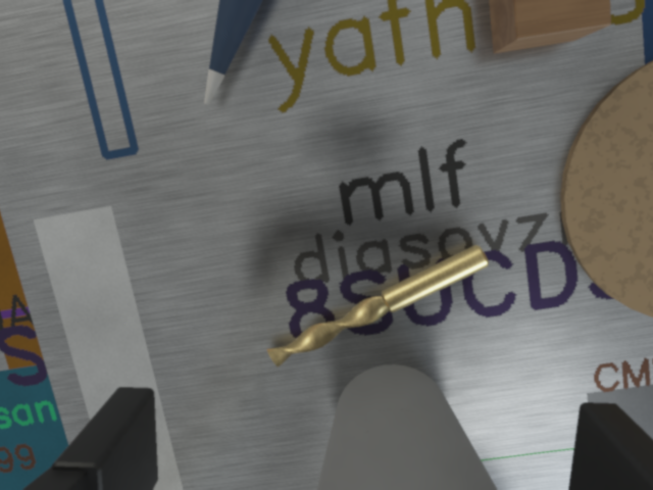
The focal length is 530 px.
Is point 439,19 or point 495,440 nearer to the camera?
point 439,19

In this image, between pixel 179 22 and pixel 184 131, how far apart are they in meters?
0.038

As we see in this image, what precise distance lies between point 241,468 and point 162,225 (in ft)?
0.351

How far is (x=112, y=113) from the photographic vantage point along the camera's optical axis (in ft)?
0.649

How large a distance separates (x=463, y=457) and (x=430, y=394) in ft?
0.137

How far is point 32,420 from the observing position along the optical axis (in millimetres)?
225

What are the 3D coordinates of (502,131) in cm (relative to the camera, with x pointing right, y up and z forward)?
(6.3, 4.1, 19.2)

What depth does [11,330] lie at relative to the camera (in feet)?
0.713

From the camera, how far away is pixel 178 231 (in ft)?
0.675

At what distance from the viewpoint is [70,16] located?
19.2 cm

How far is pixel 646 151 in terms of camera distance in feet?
0.615

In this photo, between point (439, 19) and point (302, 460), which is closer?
point (439, 19)

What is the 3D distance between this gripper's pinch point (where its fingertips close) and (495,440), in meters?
0.111

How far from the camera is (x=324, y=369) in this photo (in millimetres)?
214

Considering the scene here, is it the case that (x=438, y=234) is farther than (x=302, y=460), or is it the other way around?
(x=302, y=460)

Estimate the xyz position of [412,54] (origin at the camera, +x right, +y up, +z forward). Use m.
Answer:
(0.030, 0.067, 0.189)

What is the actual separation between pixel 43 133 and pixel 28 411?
0.116m

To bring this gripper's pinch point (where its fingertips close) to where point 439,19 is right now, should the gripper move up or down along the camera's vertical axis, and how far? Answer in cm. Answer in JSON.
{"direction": "up", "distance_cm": 12.6}

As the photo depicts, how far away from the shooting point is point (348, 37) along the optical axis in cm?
18.9

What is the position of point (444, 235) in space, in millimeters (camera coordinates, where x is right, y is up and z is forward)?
(44, 4, 201)

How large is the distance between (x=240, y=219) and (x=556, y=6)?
0.415 ft

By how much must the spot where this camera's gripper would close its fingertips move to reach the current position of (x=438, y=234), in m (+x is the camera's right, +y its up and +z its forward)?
(0.033, 0.051, 0.073)

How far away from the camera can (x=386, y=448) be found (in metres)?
0.146
